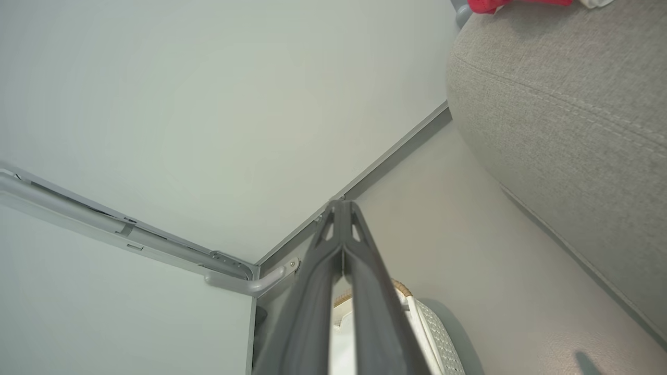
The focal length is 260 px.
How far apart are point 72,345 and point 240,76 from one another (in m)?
0.627

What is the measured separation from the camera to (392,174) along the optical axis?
77.3 centimetres

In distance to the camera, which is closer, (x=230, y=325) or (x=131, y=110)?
(x=131, y=110)

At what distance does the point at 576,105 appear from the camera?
7.07 inches

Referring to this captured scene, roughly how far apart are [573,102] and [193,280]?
2.793 ft

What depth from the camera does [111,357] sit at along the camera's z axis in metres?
0.490

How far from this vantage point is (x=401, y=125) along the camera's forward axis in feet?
2.235

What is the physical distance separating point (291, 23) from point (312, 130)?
0.786 feet

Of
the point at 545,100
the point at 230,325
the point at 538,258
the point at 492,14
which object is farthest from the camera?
the point at 230,325

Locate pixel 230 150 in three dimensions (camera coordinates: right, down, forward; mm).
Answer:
(-264, -96, 652)

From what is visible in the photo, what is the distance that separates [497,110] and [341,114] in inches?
16.64

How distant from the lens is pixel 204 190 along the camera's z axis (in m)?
0.713

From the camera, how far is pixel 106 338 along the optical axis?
19.76 inches

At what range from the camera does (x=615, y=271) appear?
22.2 centimetres

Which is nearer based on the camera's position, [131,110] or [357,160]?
[131,110]

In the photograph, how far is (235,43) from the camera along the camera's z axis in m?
0.509

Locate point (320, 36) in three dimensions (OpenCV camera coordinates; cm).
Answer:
(-2.8, -31.6, 52.7)

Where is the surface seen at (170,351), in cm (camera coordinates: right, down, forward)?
(-37.6, 37.7, 57.2)

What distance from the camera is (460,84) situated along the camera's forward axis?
30.8 cm

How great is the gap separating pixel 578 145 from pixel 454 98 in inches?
6.98

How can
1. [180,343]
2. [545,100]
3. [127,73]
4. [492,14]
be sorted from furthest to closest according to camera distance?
[180,343] > [127,73] > [492,14] > [545,100]

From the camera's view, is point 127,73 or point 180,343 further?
point 180,343

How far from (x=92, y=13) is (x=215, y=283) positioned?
2.244ft
